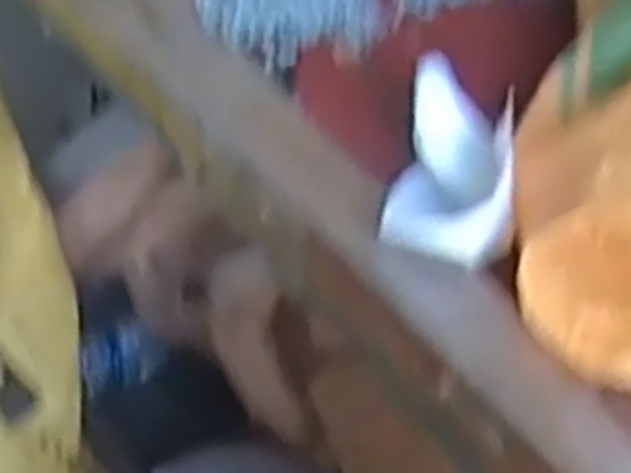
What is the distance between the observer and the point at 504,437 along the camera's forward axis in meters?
0.481

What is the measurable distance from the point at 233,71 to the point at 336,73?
62mm

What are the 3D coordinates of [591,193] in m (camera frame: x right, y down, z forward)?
(0.115, -0.018, 0.498)

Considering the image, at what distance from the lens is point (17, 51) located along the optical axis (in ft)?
3.707

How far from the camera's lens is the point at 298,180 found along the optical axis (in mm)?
562

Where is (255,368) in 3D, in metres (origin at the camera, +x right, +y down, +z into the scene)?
(-0.058, 0.129, 1.139)

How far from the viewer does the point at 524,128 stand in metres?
0.589

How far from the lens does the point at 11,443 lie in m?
1.033

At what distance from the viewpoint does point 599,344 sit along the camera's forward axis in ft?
1.700

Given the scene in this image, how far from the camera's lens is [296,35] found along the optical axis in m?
0.672

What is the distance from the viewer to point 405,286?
0.512 m

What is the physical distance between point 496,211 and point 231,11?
22.6cm

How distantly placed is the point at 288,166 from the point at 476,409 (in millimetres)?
154

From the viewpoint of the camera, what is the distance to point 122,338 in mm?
1350

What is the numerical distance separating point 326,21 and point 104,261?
605 millimetres

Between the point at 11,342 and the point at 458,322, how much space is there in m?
0.599

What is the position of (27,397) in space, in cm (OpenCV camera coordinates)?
(-25.2, 14.1, 101.5)
